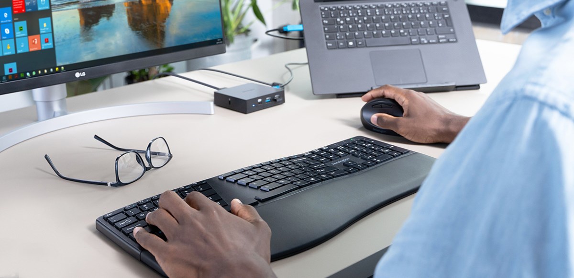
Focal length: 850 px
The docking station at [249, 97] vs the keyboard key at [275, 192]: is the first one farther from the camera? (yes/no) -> yes
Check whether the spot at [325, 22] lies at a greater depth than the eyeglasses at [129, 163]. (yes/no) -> yes
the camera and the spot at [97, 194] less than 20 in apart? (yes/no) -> no
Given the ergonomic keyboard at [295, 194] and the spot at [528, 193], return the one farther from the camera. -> ergonomic keyboard at [295, 194]
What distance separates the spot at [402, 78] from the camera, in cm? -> 142.2
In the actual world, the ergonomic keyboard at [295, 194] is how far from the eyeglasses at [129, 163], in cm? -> 23.5
